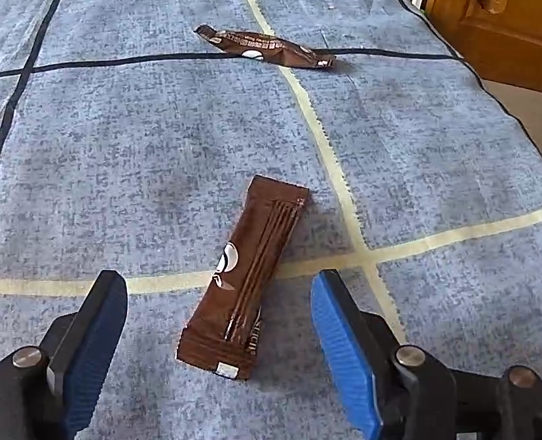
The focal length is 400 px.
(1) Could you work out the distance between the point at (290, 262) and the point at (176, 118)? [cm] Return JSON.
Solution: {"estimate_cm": 9.8}
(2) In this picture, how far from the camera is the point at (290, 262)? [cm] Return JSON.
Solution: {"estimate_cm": 16.3}
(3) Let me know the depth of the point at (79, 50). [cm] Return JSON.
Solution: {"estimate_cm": 23.2}
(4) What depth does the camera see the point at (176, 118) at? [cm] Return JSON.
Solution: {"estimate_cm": 20.1}
